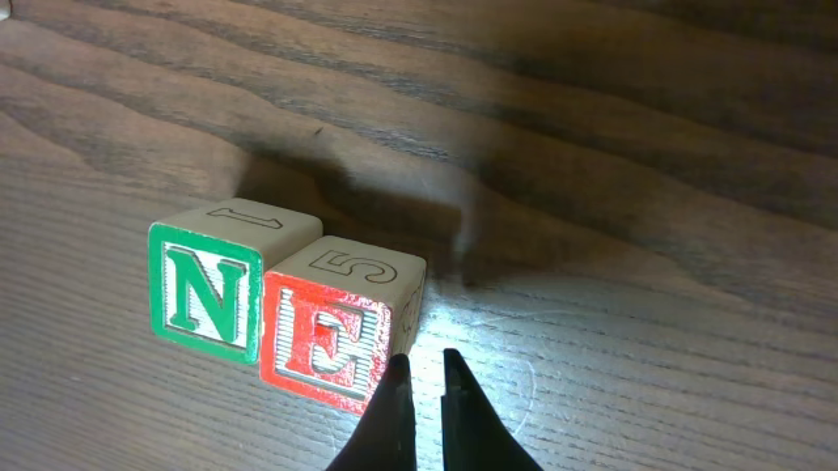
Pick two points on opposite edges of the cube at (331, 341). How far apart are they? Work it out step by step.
Real size ~ 3.9 cm
Endpoints: (317, 400), (355, 242)
Size in the image = sqrt((355 - 317)**2 + (400 - 242)**2) = 163 px
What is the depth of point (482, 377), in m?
0.119
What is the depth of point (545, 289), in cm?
10.8
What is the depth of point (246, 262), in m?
0.092
